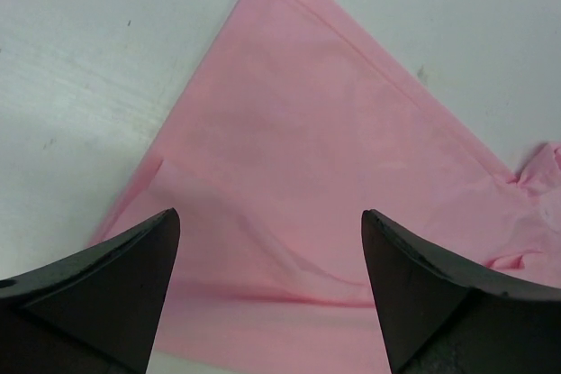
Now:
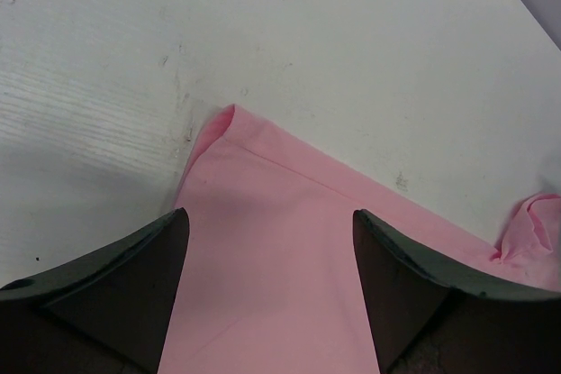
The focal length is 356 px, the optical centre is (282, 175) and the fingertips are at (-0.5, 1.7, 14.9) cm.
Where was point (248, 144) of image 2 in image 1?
out of view
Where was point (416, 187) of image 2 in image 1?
[435, 85]
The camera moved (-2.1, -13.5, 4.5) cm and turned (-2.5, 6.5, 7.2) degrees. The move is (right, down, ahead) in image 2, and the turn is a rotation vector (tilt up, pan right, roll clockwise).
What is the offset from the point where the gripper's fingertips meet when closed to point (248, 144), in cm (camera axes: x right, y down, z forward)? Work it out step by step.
Same point in image 1: out of view, so can't triangulate
Depth: about 22.5 cm
Right of the camera = (x - centre x) * depth / focal length = (248 - 282) * 22.5 / 356 = -2.1 cm
Down from the camera = (y - centre y) * depth / focal length = (144 - 175) * 22.5 / 356 = -2.0 cm
From the fingertips = (right, down, depth) - fingertips = (-2.1, -2.0, 22.5) - (-0.5, 1.7, 14.9) = (-1.6, -3.7, 7.6) cm
Is that point where the fingertips would close? no
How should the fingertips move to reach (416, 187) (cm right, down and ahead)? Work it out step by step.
Same point in image 1: (435, 85)
Lens distortion: small
With the camera's turn undone = (435, 85) rotated by (2.5, -6.5, -7.2) degrees = (378, 57)
Shift in y = 57 - 187 = -130 px
Pixels from centre = 57 - 175 = -118 px
Depth = (focal length * move down - pixels from centre * move ahead) / shift = (356 * (-13.5) - (-118) * 4.5) / (-130) = (-4806 - (-531)) / (-130) = -4275 / (-130) = 32.9 cm
Right of the camera = (x - centre x) * depth / focal length = (416 - 282) * 32.9 / 356 = 12.4 cm
Down from the camera = (y - centre y) * depth / focal length = (187 - 175) * 32.9 / 356 = 1.1 cm
From the fingertips = (right, down, depth) - fingertips = (12.4, 1.1, 32.9) - (-0.5, 1.7, 14.9) = (12.9, -0.6, 18.0) cm
Is that point where the fingertips would close? no
